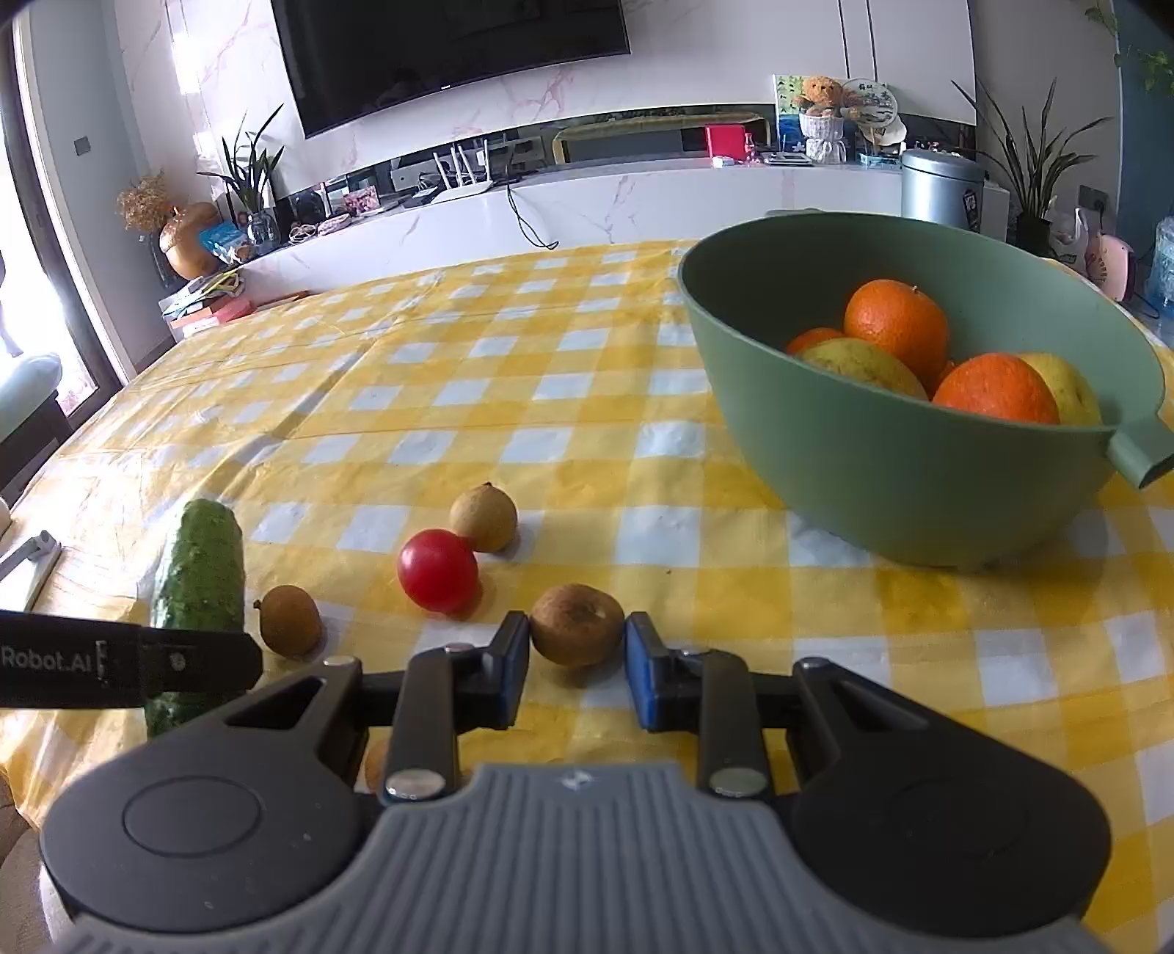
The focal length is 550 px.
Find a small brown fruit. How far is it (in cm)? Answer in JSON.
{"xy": [577, 624], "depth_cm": 13.6}
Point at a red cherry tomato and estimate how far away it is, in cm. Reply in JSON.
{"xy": [438, 564], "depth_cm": 18.4}
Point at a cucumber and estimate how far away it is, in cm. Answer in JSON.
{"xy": [202, 568], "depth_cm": 16.1}
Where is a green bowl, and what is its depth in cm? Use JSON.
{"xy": [915, 481], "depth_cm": 12.4}
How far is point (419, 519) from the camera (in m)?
0.234
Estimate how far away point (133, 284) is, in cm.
191.1
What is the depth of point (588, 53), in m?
1.310
